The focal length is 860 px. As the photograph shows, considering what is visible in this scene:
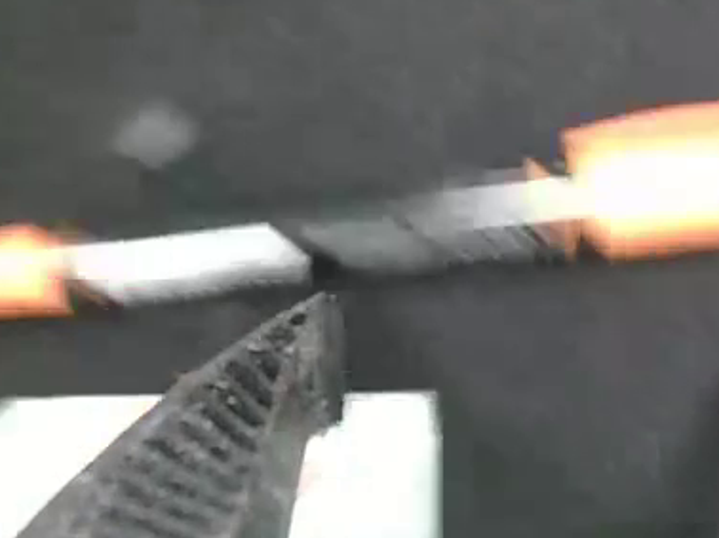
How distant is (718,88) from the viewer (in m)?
0.127

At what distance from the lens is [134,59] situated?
134 mm

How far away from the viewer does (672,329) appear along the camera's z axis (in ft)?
0.427

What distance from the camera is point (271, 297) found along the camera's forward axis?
0.443 feet

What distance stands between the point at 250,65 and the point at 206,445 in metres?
0.061

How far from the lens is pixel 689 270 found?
12.9 cm

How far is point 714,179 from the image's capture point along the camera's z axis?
122mm

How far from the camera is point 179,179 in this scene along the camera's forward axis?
13.4 centimetres

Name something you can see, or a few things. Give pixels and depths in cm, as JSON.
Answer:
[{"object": "small white block", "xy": [358, 476], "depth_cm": 12.6}, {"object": "orange-capped pen", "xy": [377, 221], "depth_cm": 12.9}]

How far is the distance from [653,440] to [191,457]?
72 mm

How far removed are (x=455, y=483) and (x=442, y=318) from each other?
25 mm

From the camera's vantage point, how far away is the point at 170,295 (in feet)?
0.444

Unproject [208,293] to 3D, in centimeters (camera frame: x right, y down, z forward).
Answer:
(-2.3, 0.4, 13.5)

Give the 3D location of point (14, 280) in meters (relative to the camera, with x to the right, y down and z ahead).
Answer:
(-0.051, 0.002, 0.132)

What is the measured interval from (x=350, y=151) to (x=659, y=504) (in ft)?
0.234
